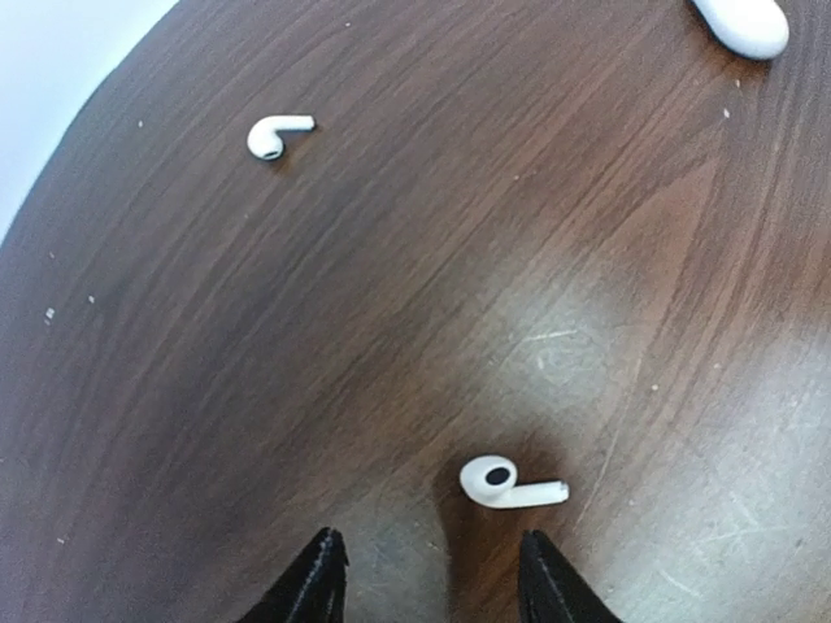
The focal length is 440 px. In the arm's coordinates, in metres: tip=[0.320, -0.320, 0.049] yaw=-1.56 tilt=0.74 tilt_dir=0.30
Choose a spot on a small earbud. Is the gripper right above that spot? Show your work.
Small earbud: at (488, 476)
Where the gripper would land: (461, 525)
Error right in the image ≈ 0.009 m
Error up in the image ≈ 0.016 m
Image right, in the arm's axes = (cos(yaw), sin(yaw)) = (cos(-1.56), sin(-1.56)) = (0.011, -1.000)
Image up, in the arm's axes = (-sin(yaw), cos(yaw)) = (1.000, 0.011)
Move = error right × image right + error up × image up = 0.009 × (0.011, -1.000) + 0.016 × (1.000, 0.011) = (0.016, -0.009) m
Goal = tip + move = (0.320, -0.320) + (0.016, -0.009) = (0.336, -0.329) m
Length of the move = √(0.016² + (-0.009)²) = 0.018 m
Lined up (within 0.02 m)? 0.018 < 0.02, so yes
